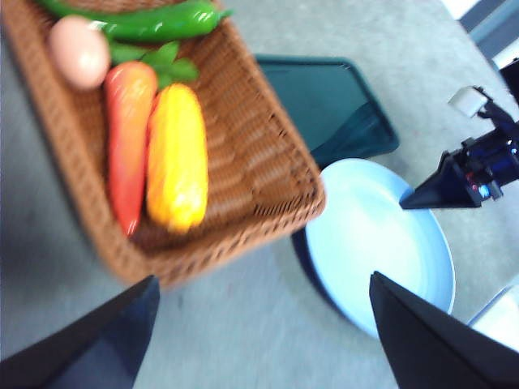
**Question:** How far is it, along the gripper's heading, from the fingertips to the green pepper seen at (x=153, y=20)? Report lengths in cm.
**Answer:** roughly 28.2 centimeters

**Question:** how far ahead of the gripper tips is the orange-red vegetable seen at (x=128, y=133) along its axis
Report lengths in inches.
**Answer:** roughly 7.2 inches

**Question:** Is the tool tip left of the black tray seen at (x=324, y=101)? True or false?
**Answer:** true

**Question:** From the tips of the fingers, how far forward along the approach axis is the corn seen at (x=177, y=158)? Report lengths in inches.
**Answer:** roughly 6.5 inches

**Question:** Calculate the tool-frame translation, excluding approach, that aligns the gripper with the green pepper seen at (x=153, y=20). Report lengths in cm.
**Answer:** 10.7 centimeters to the left and 10.3 centimeters up

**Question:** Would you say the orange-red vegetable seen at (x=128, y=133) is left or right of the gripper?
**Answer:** left

